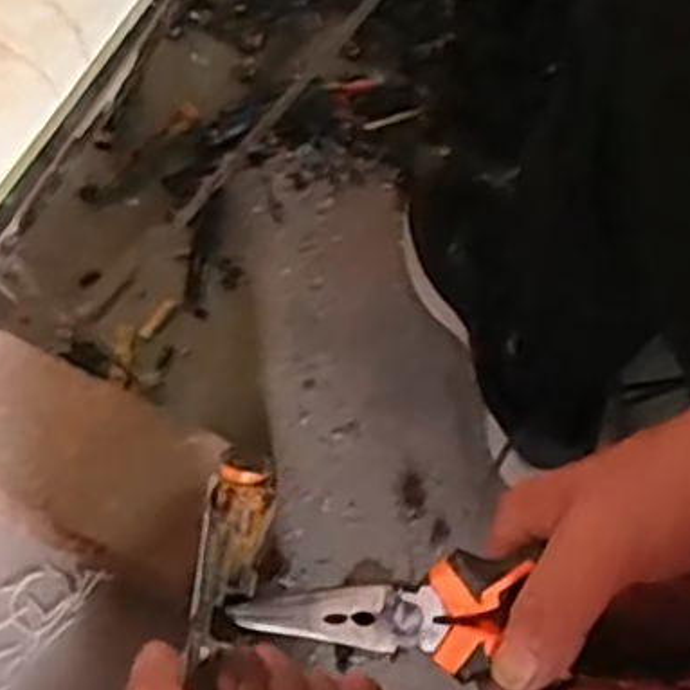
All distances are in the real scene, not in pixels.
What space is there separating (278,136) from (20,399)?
29.2 cm

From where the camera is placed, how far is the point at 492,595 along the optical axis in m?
0.358

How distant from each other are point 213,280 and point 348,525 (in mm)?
218

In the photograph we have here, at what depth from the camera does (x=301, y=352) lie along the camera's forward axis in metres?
0.850

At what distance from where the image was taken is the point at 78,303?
2.864 feet

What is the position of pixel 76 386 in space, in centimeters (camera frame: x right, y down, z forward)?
(-18.5, 2.8, 76.4)

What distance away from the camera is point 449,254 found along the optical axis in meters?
0.783

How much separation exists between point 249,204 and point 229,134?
0.061 m

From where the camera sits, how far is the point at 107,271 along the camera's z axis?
881 mm

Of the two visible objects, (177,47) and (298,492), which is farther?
(177,47)

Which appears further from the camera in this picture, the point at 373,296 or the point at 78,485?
the point at 373,296

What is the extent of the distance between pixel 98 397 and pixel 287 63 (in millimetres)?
326

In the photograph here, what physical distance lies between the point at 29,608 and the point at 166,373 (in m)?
0.196

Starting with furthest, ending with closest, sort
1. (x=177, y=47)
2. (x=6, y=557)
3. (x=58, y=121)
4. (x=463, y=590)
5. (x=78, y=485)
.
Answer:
(x=177, y=47)
(x=6, y=557)
(x=78, y=485)
(x=58, y=121)
(x=463, y=590)

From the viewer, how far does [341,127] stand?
87.7cm

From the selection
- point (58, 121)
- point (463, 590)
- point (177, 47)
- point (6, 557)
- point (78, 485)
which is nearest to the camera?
point (463, 590)

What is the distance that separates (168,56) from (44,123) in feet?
1.646

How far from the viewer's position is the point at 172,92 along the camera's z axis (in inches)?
36.05

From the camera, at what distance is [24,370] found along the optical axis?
0.769 m

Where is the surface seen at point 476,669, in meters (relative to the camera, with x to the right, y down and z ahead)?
(0.042, 0.103, 0.359)

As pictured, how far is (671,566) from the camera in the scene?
1.104ft

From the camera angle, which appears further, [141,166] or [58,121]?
[141,166]

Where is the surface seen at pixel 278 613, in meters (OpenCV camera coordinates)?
(-0.022, 0.088, 0.367)
